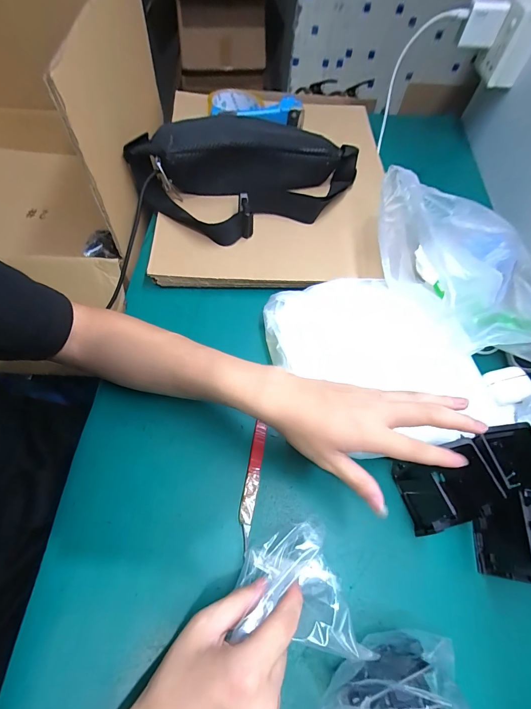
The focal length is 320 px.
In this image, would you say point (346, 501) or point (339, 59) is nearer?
point (346, 501)

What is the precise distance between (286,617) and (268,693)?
44mm

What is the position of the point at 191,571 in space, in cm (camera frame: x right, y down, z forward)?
(-7.3, 21.3, 27.9)

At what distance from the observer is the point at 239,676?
164mm

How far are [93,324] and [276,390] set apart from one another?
198 millimetres

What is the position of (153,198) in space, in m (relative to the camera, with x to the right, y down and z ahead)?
(-0.175, -0.226, 0.520)

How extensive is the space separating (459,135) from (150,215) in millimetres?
710

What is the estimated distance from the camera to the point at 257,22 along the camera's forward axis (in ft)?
5.420

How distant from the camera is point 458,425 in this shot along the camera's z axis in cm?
27.3

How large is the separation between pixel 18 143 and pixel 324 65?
1.129m

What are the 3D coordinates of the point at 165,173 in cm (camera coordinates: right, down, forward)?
(-14.9, -25.0, 50.1)

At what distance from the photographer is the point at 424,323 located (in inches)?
17.73

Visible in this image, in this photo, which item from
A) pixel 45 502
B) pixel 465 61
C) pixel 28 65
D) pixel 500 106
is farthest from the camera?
pixel 465 61

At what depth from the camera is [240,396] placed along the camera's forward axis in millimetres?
288

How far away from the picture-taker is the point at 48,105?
648 mm

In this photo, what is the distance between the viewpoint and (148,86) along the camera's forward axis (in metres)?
0.690

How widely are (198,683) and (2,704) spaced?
202mm

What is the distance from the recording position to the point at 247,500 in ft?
1.018

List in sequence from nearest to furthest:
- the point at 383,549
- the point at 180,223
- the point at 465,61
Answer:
the point at 383,549, the point at 180,223, the point at 465,61

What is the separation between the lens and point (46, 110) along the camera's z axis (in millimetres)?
650

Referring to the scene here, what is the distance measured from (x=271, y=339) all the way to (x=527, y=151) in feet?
2.129

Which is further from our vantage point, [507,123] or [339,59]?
[339,59]
